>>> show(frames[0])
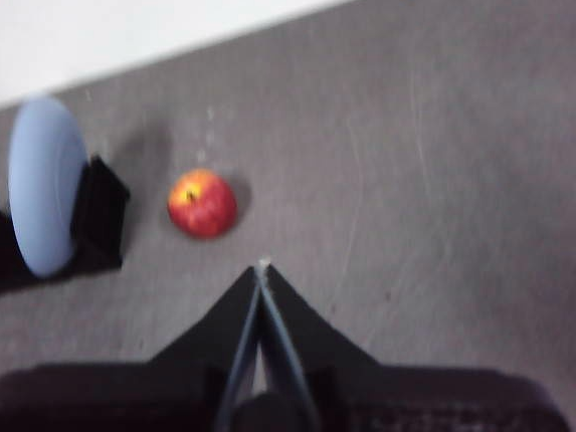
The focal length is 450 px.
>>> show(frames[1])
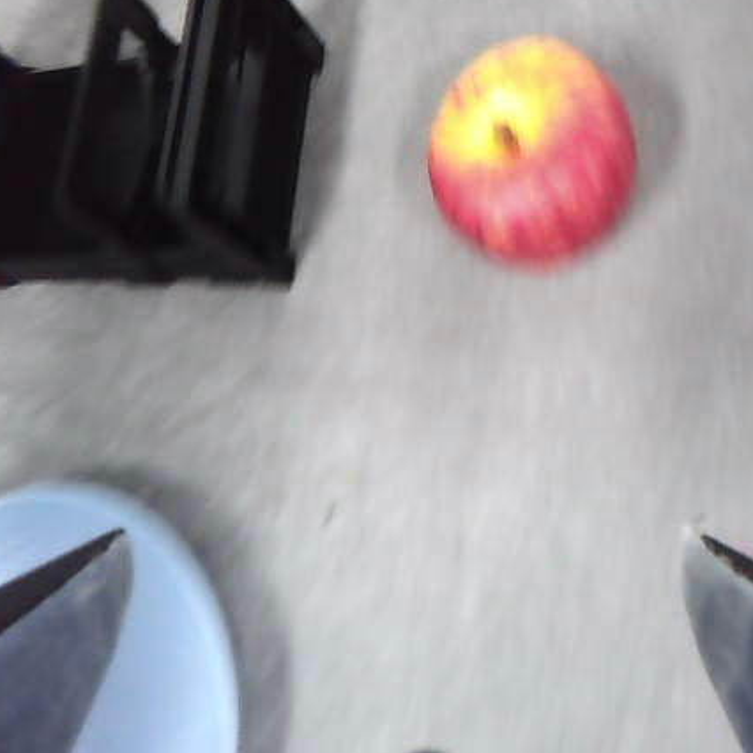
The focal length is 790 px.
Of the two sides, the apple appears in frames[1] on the right.
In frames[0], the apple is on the left.
